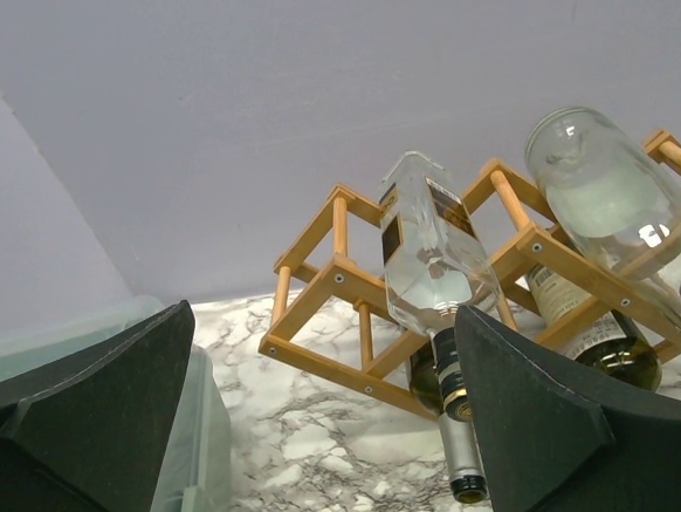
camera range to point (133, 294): 752 millimetres
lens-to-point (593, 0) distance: 470 millimetres
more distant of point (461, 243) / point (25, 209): point (25, 209)
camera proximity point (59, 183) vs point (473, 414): point (473, 414)
